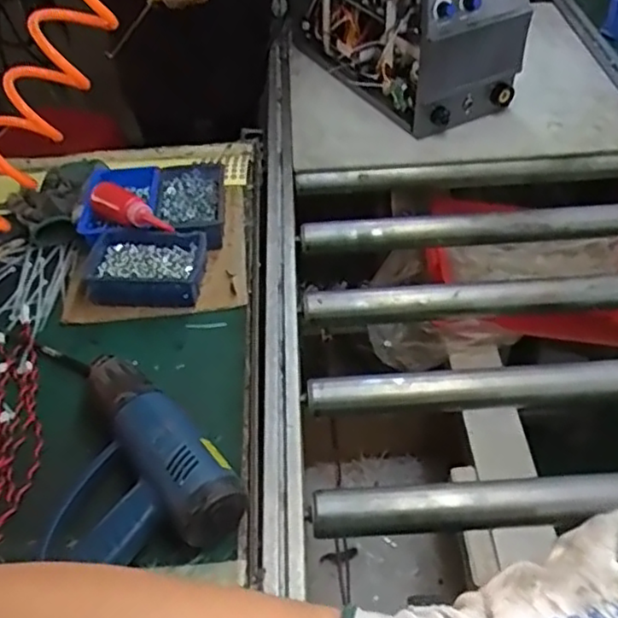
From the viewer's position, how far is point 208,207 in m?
0.956

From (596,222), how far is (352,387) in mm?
514

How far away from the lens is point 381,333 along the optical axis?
1265mm

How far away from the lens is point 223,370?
78.0 cm

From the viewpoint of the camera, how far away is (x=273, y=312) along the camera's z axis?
0.857 metres

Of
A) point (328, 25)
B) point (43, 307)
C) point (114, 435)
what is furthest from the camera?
point (328, 25)

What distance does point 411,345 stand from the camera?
1237 millimetres

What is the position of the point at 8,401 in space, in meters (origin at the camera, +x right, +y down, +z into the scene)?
(-0.339, 0.104, 0.746)

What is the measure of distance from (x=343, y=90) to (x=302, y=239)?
401 mm

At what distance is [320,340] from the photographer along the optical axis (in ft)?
4.094

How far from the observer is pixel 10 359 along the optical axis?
806mm

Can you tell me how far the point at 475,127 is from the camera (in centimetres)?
118.2

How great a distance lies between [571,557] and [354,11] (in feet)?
4.101

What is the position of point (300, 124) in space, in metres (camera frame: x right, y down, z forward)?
(-0.015, -0.348, 1.247)

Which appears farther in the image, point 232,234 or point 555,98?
point 555,98

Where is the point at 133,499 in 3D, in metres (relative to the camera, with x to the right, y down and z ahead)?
(-0.164, 0.178, 0.617)

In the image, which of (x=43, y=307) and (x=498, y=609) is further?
(x=43, y=307)

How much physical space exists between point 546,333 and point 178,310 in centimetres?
65.3

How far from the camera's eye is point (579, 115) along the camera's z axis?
1205mm

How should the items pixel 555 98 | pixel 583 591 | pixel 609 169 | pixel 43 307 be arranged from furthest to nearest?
pixel 555 98 > pixel 609 169 > pixel 43 307 > pixel 583 591

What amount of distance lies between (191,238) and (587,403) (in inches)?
35.73

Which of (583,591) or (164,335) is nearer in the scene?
(583,591)

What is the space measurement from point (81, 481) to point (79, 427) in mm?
76
